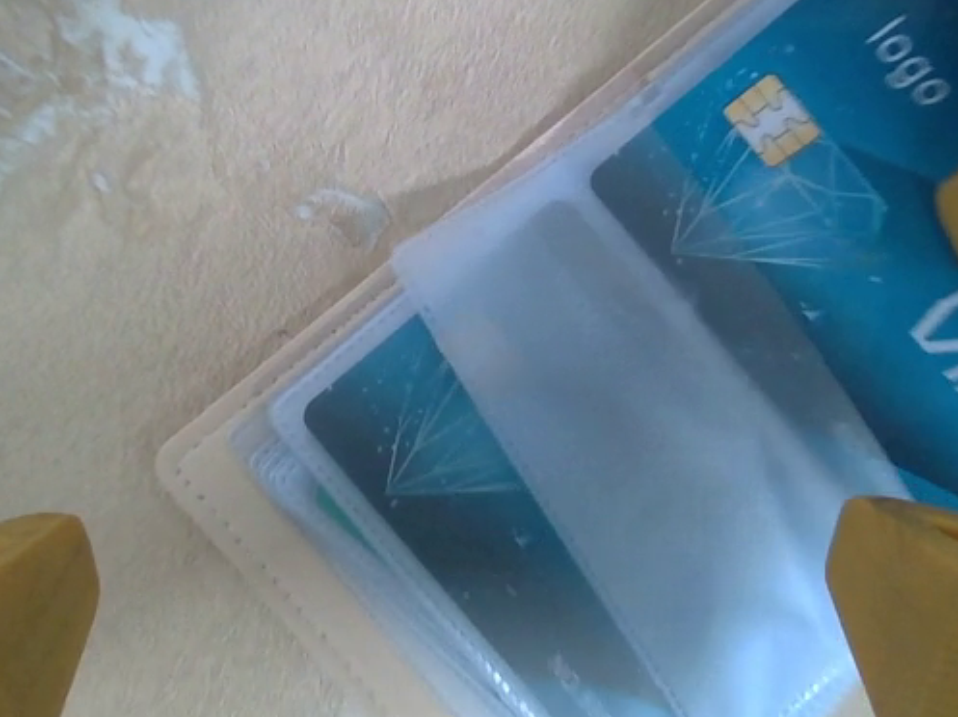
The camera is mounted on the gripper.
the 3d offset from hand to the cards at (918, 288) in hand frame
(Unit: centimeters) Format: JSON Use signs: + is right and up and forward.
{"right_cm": 7.2, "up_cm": 1.8, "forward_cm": 3.3}
